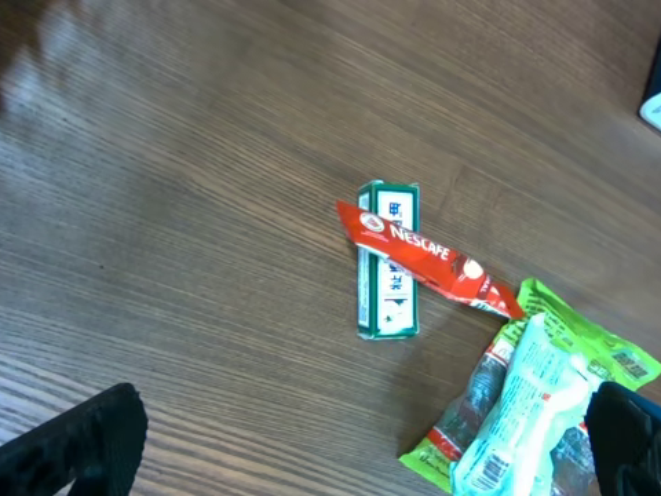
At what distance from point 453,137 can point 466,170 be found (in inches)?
1.01

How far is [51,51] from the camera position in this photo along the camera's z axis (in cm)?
25.8

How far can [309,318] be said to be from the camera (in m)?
0.287

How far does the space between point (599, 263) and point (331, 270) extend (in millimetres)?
226

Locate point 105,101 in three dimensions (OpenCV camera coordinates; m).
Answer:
(-0.127, -0.083, 0.263)

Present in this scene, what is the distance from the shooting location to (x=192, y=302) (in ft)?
0.888

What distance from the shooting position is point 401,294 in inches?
10.68

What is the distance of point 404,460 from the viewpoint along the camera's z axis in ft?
0.961

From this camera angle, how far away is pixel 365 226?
0.267 meters

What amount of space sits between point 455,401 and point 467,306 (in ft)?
0.222

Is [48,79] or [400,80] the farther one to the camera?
[400,80]

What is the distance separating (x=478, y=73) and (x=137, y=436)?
32.3 cm

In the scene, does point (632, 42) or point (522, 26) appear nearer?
point (522, 26)

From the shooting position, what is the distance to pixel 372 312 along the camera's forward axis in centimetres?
27.0

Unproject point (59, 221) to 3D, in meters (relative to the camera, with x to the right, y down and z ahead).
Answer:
(-0.147, -0.015, 0.256)

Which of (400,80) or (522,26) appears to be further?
(522,26)

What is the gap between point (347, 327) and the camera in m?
0.293

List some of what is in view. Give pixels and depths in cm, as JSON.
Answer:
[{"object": "small green pack", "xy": [389, 276], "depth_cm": 27.0}, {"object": "snack packet", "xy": [532, 400], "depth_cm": 26.4}, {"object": "red Nescafe stick", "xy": [424, 258], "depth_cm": 27.3}]
